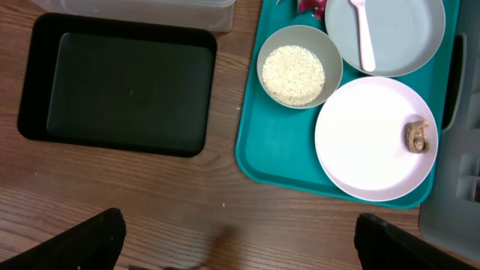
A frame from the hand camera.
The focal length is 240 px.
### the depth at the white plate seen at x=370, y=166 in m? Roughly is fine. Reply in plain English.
Seen from the camera, the white plate seen at x=370, y=166 lies at a depth of 0.38 m.

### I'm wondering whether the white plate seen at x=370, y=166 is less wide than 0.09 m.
no

